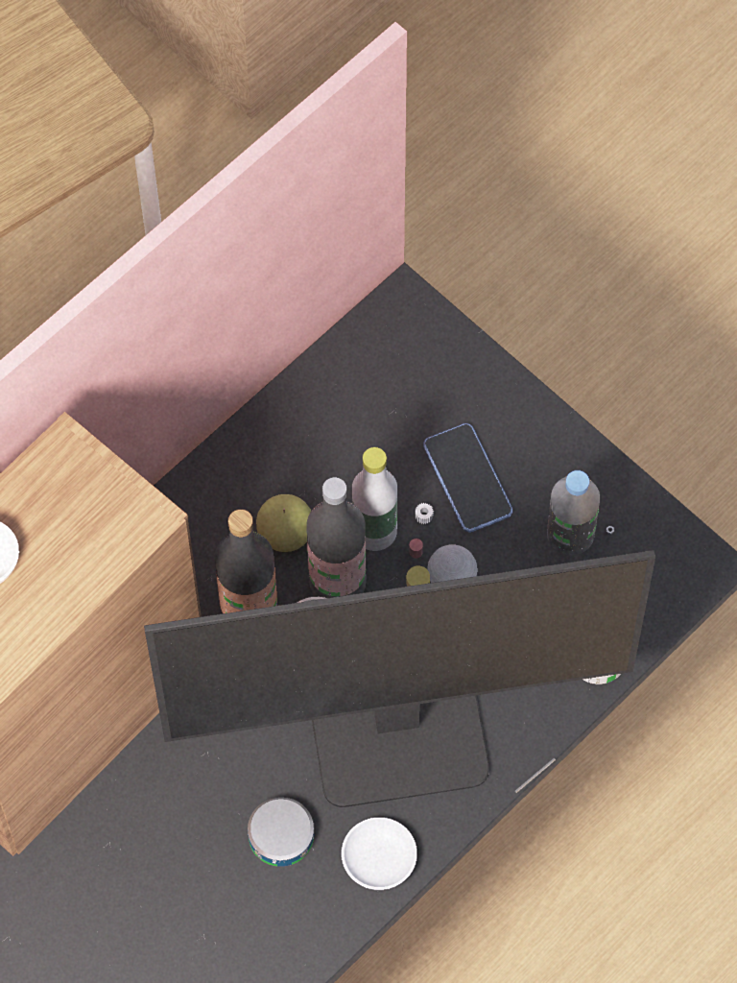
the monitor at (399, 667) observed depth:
3.94 m
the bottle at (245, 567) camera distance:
4.05 m
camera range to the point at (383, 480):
4.13 m
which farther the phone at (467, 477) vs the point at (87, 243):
the point at (87, 243)
